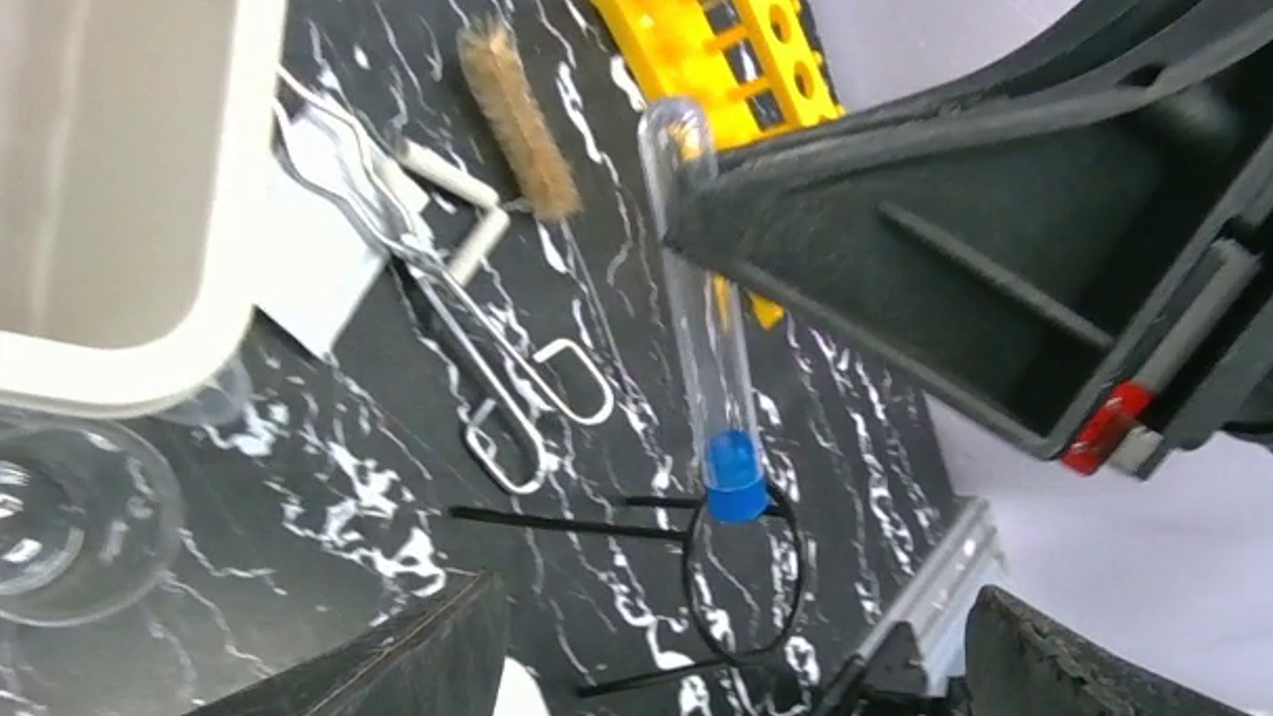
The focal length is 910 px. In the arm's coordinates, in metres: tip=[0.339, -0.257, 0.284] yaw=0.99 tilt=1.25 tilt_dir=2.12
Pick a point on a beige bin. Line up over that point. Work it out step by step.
Beige bin: pixel (70, 80)
Spot straight below the gripper: (136, 599)
Error right in the picture ≈ -0.047 m
Error up in the picture ≈ 0.156 m
Picture right, in the arm's axes = (cos(yaw), sin(yaw)) = (cos(0.99), sin(0.99)) = (0.549, 0.836)
Picture up, in the arm's axes = (-sin(yaw), cos(yaw)) = (-0.836, 0.549)
Move = error right × picture right + error up × picture up = -0.047 × (0.549, 0.836) + 0.156 × (-0.836, 0.549) = (-0.156, 0.046) m
Target = tip + move = (0.339, -0.257) + (-0.156, 0.046) = (0.183, -0.211) m
Length of the move = √((-0.156)² + 0.046²) = 0.163 m
Lined up to begin with (within 0.02 m)? 0.163 ≥ 0.02, so no
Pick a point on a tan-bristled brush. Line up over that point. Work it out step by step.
Tan-bristled brush: pixel (495, 76)
Spot straight below the gripper: (136, 599)
Error right in the picture ≈ 0.117 m
Error up in the picture ≈ 0.245 m
Picture right, in the arm's axes = (cos(yaw), sin(yaw)) = (cos(0.99), sin(0.99)) = (0.549, 0.836)
Picture up, in the arm's axes = (-sin(yaw), cos(yaw)) = (-0.836, 0.549)
Move = error right × picture right + error up × picture up = 0.117 × (0.549, 0.836) + 0.245 × (-0.836, 0.549) = (-0.141, 0.232) m
Target = tip + move = (0.339, -0.257) + (-0.141, 0.232) = (0.198, -0.025) m
Length of the move = √((-0.141)² + 0.232²) = 0.271 m
Lined up to begin with (within 0.02 m)? 0.271 ≥ 0.02, so no
